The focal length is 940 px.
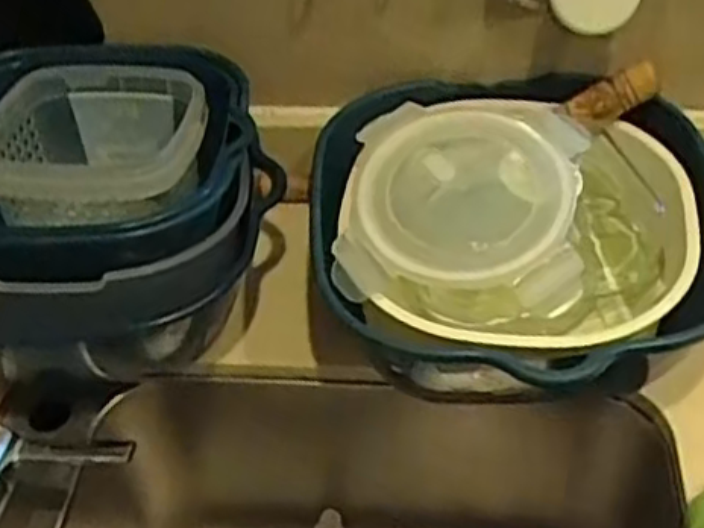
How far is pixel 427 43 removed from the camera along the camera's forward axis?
662mm

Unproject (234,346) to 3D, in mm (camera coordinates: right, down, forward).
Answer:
(-76, 54, 610)

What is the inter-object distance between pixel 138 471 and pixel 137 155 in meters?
0.218

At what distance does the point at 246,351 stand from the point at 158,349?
5.7 cm

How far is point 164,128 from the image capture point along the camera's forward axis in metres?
0.631

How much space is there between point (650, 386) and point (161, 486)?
0.337 m

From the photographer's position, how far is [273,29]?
2.232ft

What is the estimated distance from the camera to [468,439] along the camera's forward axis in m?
0.750

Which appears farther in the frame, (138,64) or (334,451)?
(334,451)

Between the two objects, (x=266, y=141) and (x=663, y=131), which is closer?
(x=663, y=131)

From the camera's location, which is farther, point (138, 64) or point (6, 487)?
point (138, 64)

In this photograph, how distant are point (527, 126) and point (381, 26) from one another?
15.3cm

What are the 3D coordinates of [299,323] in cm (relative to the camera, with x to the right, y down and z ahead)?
(-3.4, 3.9, 61.5)

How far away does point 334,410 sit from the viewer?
2.484ft

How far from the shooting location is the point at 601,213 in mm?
600

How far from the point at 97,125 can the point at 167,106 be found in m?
0.058

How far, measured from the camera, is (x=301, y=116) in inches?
26.84

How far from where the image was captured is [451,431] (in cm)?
74.9

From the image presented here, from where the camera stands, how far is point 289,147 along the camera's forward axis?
0.695m

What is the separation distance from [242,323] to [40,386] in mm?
135

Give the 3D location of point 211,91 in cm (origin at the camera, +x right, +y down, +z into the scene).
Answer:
(-9.1, -11.1, 60.3)

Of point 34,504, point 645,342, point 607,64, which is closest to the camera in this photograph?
point 645,342

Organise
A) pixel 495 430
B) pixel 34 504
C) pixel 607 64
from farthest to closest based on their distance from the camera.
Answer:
pixel 495 430 → pixel 607 64 → pixel 34 504
